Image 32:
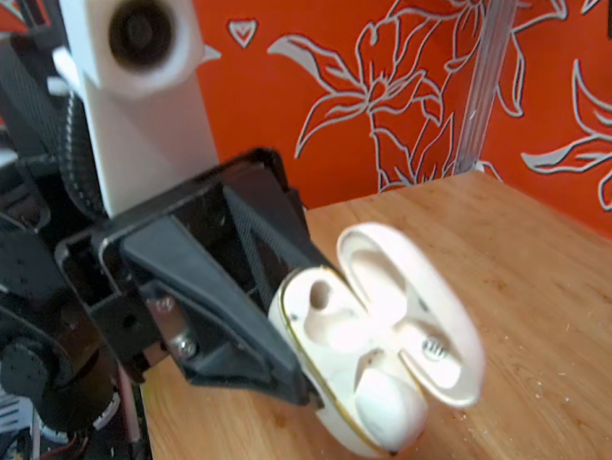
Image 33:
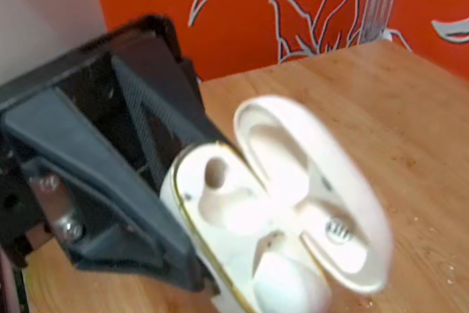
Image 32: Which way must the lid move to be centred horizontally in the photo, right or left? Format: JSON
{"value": "left"}
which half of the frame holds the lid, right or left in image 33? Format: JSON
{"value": "right"}
